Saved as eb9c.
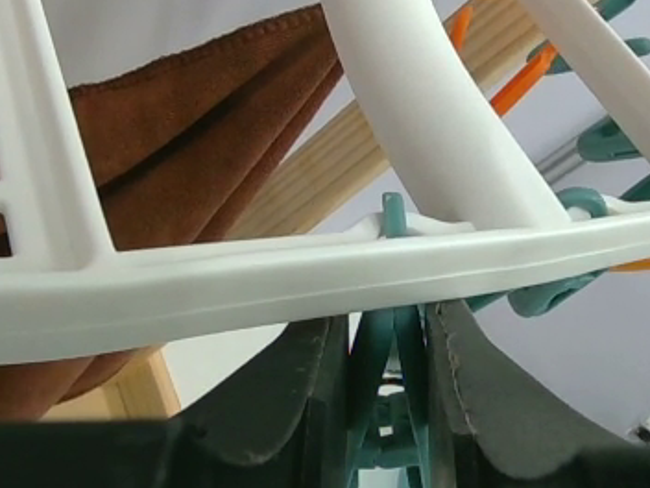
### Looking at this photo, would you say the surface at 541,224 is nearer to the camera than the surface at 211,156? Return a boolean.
true

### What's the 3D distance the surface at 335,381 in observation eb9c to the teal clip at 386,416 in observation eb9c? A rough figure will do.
about 3cm

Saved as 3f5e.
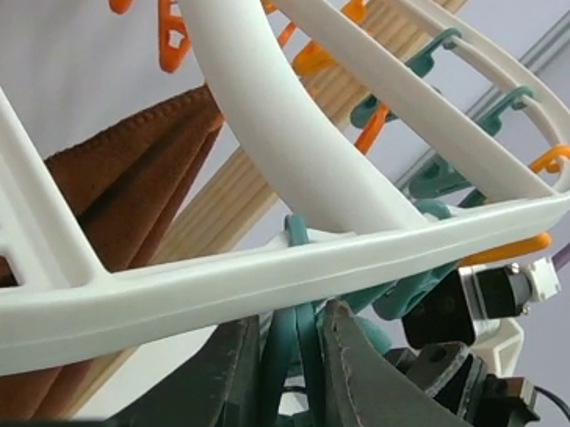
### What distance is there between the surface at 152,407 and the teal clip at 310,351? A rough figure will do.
about 4cm

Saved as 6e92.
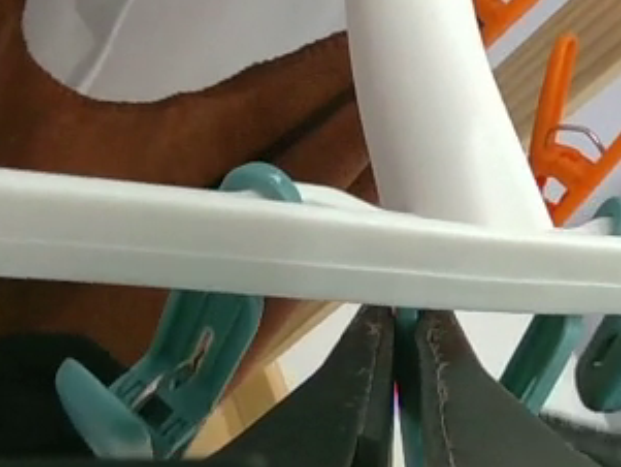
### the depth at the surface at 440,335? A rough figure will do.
about 12cm

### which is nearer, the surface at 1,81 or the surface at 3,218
the surface at 3,218

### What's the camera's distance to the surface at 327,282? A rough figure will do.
about 11cm

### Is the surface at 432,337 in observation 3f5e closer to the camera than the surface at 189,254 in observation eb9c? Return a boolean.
false

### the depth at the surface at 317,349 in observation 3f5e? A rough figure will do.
about 12cm

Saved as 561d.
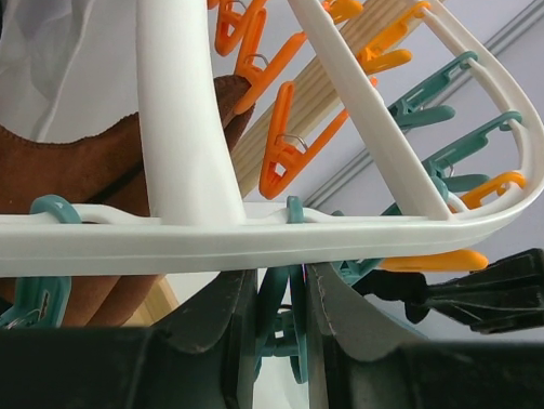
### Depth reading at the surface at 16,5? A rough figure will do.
about 26cm

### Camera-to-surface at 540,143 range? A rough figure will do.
about 18cm

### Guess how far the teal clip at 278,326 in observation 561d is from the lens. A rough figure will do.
about 13cm

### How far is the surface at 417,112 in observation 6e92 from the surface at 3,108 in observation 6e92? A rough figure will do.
about 22cm

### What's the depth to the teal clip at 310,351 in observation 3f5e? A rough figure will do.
about 12cm

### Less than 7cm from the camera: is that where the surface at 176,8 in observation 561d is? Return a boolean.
false

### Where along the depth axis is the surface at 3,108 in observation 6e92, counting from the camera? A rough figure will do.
about 30cm

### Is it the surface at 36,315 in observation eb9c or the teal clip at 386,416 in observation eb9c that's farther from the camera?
the teal clip at 386,416 in observation eb9c

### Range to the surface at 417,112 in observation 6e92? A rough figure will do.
about 12cm

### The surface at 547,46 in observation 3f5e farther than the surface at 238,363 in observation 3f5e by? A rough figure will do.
about 85cm

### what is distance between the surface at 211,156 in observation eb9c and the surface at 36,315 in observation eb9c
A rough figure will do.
about 19cm

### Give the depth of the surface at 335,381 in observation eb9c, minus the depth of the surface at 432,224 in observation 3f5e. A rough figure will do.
-5cm

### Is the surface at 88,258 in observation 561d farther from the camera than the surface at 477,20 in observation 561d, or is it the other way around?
the surface at 477,20 in observation 561d

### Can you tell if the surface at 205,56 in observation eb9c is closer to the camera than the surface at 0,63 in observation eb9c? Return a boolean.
false

